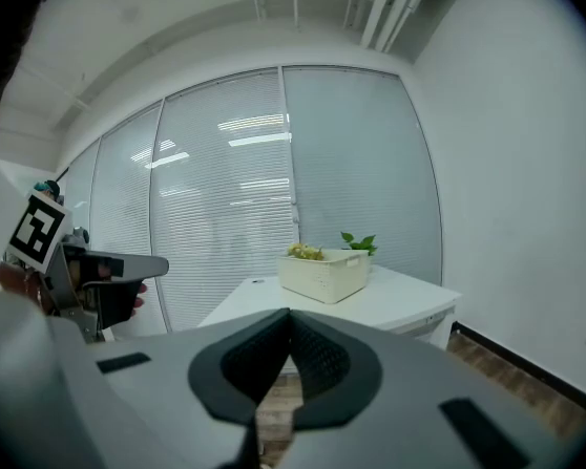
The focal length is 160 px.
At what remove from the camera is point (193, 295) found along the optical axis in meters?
0.972

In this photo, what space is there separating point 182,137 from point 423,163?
1.891 metres

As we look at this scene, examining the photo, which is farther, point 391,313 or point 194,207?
point 194,207

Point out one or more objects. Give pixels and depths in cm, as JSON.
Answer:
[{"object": "basket", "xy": [323, 275], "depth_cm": 48.5}]

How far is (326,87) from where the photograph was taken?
0.965 m

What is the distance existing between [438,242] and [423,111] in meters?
1.161

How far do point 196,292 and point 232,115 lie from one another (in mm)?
1293

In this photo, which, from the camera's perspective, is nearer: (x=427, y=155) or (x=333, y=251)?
(x=333, y=251)

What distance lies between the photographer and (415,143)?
0.961 metres

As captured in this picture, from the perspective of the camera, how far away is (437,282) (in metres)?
0.958

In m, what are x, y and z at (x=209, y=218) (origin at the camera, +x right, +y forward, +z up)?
(-0.547, 0.970, 0.103)

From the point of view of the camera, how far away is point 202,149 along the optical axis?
0.971 meters

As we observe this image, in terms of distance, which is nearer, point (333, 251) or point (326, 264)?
point (326, 264)

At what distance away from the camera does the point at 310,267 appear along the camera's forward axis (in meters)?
0.533

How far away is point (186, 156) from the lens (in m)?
0.972

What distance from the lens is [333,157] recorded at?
96.1 cm

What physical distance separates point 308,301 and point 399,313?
291 mm

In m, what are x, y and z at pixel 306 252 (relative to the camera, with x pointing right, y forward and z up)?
(0.062, 0.745, -0.085)
